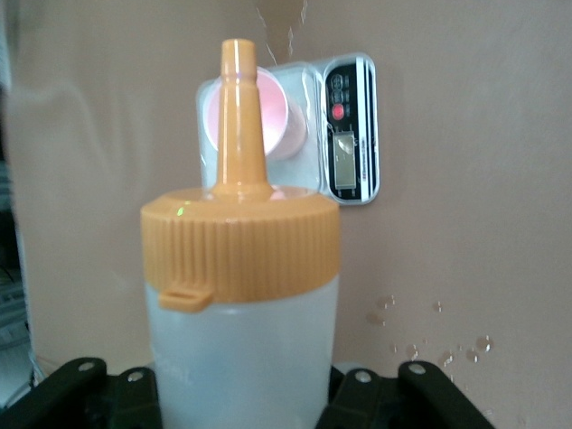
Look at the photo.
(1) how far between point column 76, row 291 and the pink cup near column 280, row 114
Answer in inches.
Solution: About 19.4 inches, straight-line.
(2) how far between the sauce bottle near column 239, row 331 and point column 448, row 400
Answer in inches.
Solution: About 2.4 inches, straight-line.
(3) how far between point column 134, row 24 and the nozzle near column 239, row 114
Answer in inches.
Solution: About 20.0 inches, straight-line.
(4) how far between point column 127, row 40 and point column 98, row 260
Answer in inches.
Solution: About 13.1 inches, straight-line.
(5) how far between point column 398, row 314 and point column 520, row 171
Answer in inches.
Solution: About 7.3 inches, straight-line.
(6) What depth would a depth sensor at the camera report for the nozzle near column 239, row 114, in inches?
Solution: Looks like 3.3 inches.
